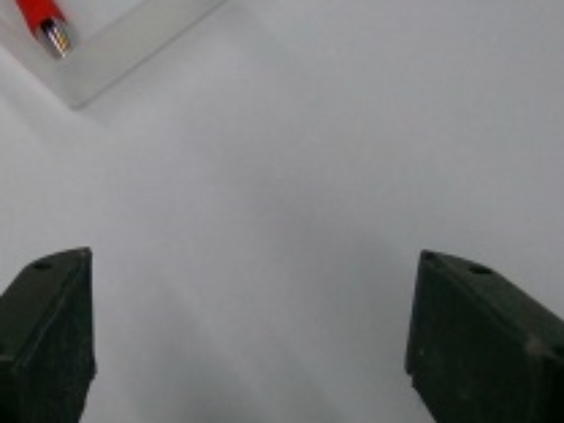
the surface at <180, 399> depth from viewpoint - 129mm.
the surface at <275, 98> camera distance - 172mm.
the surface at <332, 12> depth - 188mm.
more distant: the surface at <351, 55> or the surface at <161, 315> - The surface at <351, 55>.
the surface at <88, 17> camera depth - 189mm.
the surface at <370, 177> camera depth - 159mm.
